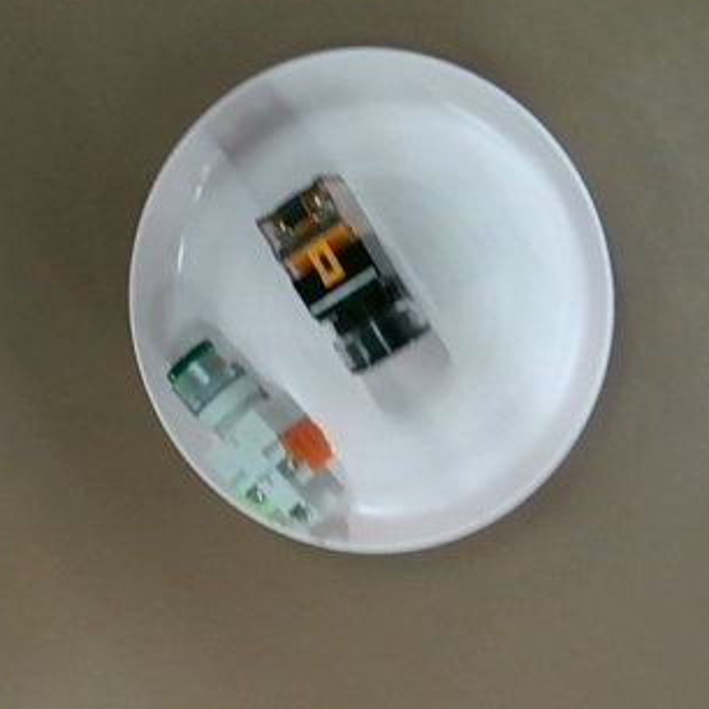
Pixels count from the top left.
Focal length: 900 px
Q: Edge to edge, how wide is the plate? I need it in inches. A rough figure will do.
A: Edge to edge, the plate spans 7 inches.
